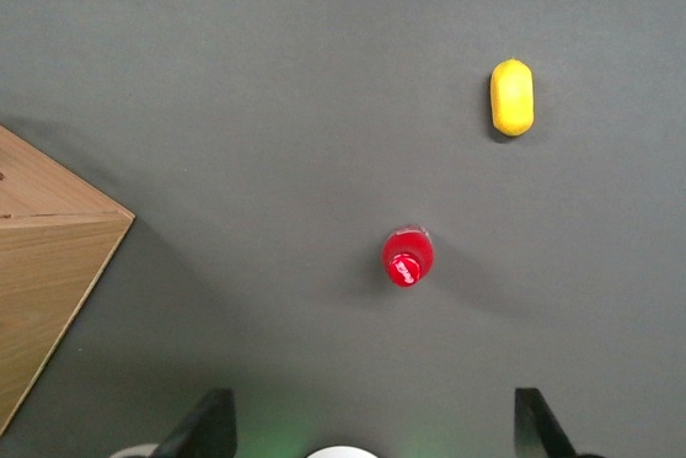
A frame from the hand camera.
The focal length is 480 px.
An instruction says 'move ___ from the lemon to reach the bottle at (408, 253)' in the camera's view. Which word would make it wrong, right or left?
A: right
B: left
A: right
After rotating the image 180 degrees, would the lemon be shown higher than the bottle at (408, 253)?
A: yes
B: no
B: no
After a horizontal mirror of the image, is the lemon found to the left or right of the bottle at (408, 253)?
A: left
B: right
A: left
